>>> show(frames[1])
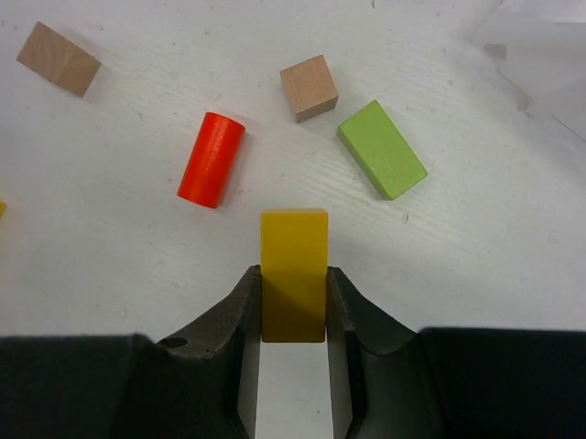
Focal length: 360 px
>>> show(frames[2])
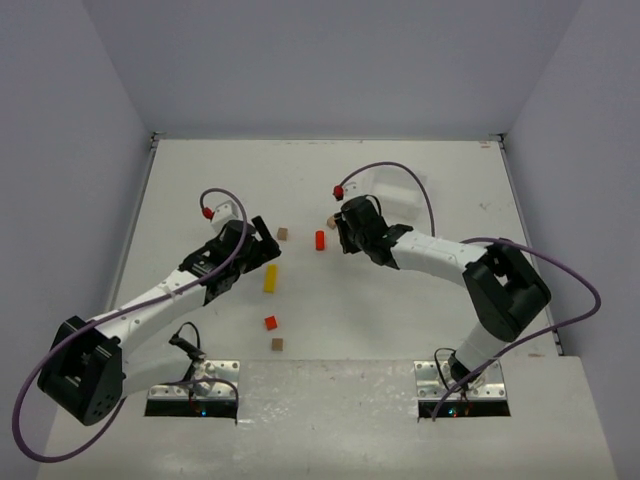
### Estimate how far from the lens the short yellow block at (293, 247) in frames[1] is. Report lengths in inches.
5.1 in.

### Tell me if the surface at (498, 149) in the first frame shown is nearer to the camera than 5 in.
No.

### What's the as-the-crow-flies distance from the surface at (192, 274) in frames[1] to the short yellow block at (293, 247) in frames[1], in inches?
4.3 in.

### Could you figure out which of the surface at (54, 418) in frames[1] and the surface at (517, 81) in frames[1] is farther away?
The surface at (517, 81) in frames[1].

